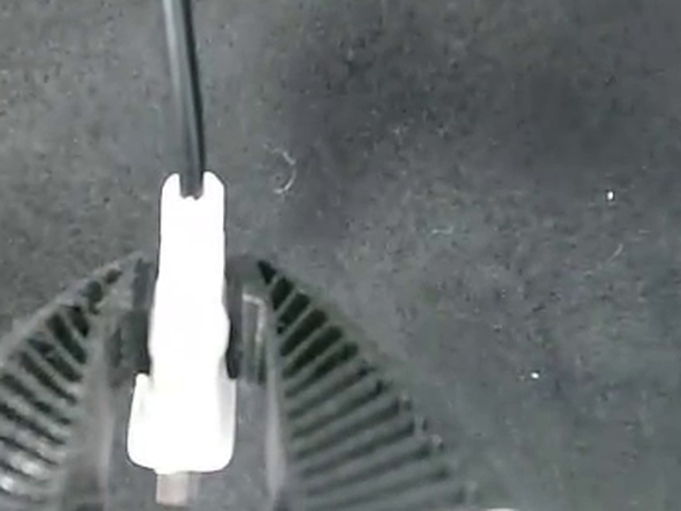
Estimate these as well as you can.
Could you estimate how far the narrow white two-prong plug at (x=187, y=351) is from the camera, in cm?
Roughly 12.0 cm.

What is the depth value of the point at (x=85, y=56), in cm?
Roughly 16.7 cm.

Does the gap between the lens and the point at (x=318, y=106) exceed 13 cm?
Yep.

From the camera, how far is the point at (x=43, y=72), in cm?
Roughly 16.9 cm.

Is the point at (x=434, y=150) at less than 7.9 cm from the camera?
Nope.

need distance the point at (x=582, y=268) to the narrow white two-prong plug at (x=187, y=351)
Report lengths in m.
Roughly 0.081 m.

